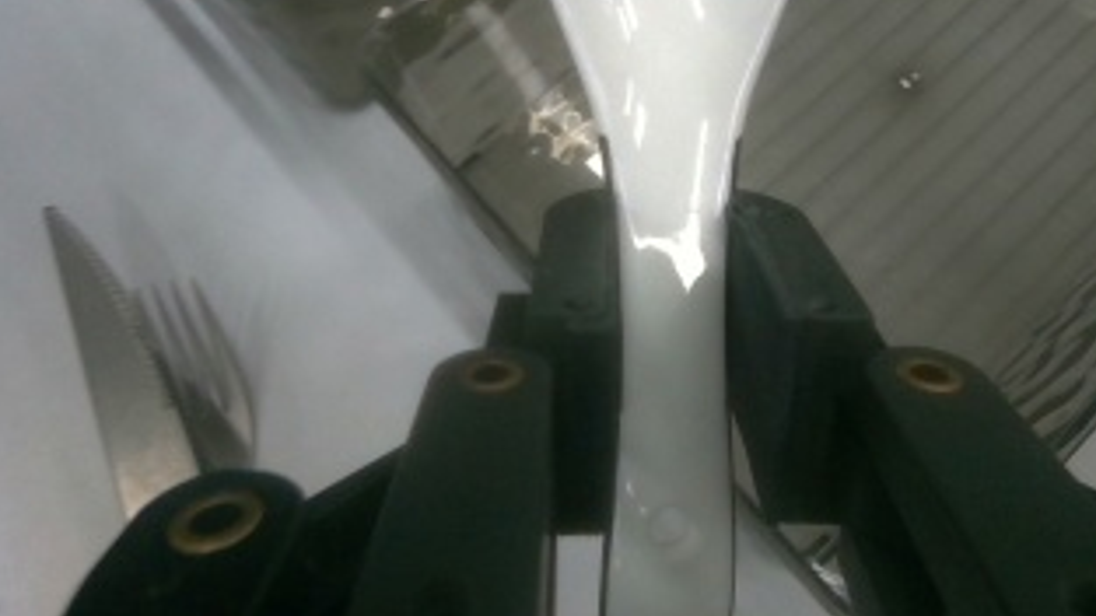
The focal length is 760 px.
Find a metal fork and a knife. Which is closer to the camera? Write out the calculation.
Metal fork: pixel (187, 341), depth ≈ 22.3 cm
Knife: pixel (145, 439), depth ≈ 19.9 cm
Comparison: 19.9 < 22.3
Answer: knife
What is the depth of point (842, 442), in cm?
7.3
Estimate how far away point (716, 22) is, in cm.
8.8
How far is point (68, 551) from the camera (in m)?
0.206
